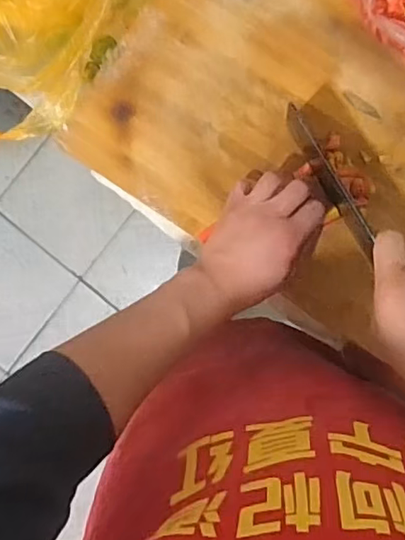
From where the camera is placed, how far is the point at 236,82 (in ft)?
1.80

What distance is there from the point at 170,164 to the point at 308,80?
17.1 cm

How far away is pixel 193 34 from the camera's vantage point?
0.55 m

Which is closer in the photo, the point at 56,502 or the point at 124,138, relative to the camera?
the point at 56,502

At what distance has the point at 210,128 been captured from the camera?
55.8 centimetres

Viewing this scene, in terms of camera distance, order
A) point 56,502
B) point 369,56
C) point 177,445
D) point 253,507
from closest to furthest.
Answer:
point 253,507 → point 56,502 → point 177,445 → point 369,56

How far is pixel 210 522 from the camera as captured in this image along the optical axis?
0.33 meters

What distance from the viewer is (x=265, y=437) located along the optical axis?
403 mm

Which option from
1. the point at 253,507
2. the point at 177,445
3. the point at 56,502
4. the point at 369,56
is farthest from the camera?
the point at 369,56

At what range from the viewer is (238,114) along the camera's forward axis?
1.816 ft

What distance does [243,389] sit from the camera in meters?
0.49

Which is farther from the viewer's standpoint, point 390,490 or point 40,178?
point 40,178

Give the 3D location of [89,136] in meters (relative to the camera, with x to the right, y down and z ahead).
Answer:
(-0.121, -0.145, 0.571)

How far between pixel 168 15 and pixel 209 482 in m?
0.45

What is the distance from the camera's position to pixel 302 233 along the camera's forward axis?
481 millimetres

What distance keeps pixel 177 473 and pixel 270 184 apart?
0.813 ft

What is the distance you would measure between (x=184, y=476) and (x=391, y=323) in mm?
186

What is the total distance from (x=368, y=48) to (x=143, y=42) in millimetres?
242

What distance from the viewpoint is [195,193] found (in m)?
0.56

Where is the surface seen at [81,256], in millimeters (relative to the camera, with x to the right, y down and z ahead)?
(-308, -46, 1430)

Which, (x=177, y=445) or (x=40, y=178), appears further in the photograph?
(x=40, y=178)

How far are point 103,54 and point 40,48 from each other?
67 millimetres

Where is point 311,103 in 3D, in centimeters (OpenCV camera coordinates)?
(11.6, -17.7, 54.3)
